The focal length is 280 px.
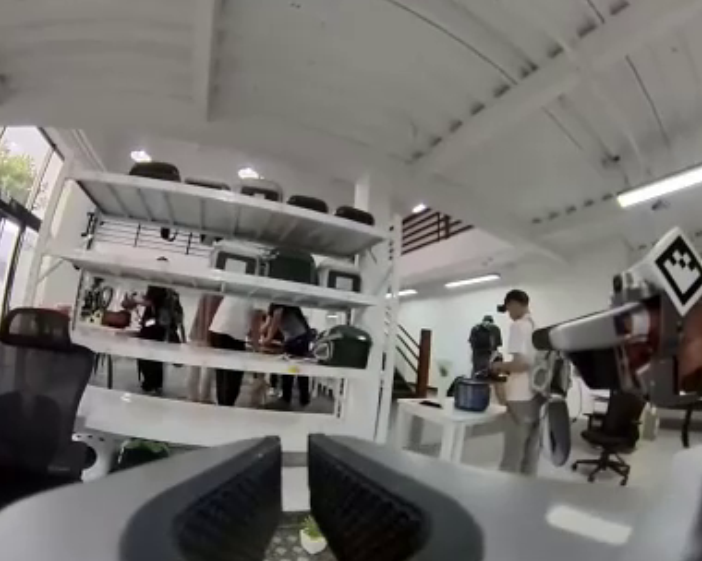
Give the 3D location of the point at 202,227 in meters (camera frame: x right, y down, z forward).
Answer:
(-0.981, -0.374, 1.676)

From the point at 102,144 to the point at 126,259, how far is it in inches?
225.34

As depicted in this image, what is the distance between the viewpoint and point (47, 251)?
80.4cm

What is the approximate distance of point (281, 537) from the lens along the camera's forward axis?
51.5 centimetres

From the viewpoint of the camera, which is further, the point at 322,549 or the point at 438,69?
the point at 438,69

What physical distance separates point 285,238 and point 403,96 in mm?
1305

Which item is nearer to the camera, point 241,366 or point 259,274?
point 241,366

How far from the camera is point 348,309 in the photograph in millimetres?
2044

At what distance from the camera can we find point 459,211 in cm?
286.3

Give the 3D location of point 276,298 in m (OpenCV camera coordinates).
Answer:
(-0.486, 0.113, 1.769)

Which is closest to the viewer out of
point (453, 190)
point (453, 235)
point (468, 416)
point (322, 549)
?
point (322, 549)

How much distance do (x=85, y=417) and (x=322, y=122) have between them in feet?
8.12

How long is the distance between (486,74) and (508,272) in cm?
396.9

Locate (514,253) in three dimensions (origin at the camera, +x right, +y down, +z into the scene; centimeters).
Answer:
(250.6, -42.6, 414.8)

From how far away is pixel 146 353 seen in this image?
0.98 meters

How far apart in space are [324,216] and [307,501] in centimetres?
163.8

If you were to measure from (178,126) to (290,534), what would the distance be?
2470mm

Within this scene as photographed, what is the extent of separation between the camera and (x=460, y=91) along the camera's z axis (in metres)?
1.72

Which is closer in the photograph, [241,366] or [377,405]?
[241,366]

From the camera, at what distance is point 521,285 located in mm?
4614

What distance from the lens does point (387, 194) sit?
230.9 cm

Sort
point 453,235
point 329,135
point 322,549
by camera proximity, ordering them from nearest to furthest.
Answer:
1. point 322,549
2. point 329,135
3. point 453,235

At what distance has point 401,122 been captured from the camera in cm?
206.9
